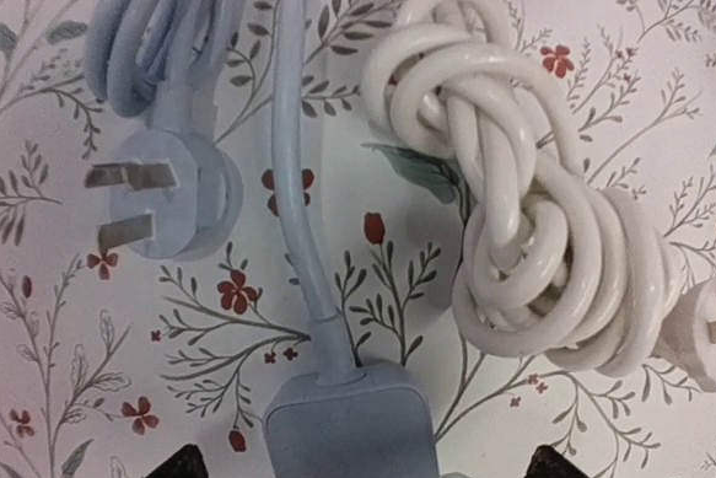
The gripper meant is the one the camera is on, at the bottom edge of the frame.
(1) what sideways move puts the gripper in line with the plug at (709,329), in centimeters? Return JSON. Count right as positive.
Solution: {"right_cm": 9.6}
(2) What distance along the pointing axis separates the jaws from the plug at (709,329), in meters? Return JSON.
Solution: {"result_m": 0.011}
